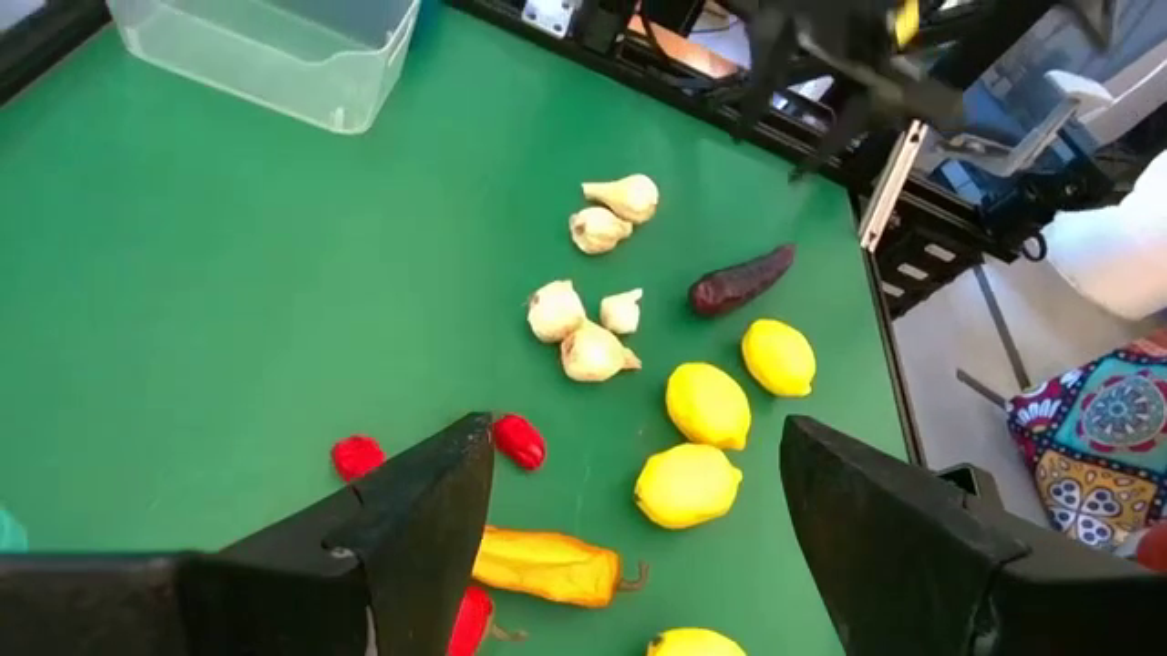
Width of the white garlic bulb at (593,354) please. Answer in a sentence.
The white garlic bulb at (593,354) is roughly 1.7 in across.
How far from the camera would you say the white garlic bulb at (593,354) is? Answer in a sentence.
The white garlic bulb at (593,354) appears at a camera distance of 15.9 in.
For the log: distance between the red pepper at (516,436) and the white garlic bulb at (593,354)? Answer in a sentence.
The distance from the red pepper at (516,436) to the white garlic bulb at (593,354) is 3.1 in.
